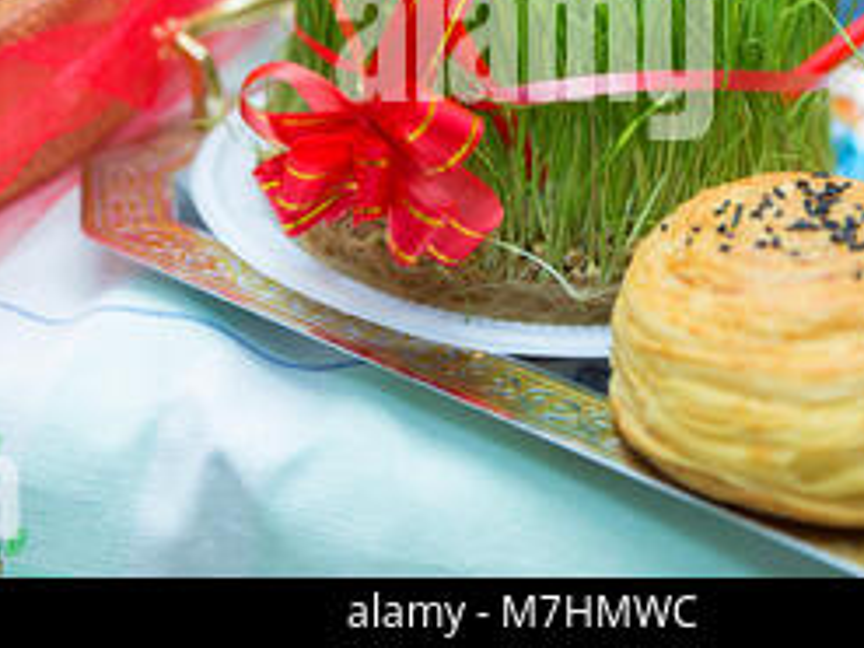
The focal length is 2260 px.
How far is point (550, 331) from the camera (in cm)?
56.8
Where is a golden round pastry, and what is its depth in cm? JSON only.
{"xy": [827, 355], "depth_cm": 48.7}
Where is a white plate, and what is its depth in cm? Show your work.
Location: (337, 288)
Edges: (194, 187), (603, 355)
Apparent size = √((603 - 194)² + (355 - 187)²) = 442 px
Actual size ≈ 11.9 cm
Depth = focal length × actual size / apparent size = 2260 × 11.9 / 442 = 60.8 cm
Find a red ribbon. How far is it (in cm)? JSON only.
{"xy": [432, 127], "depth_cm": 53.5}
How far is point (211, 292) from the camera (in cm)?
57.9
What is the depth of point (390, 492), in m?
0.54
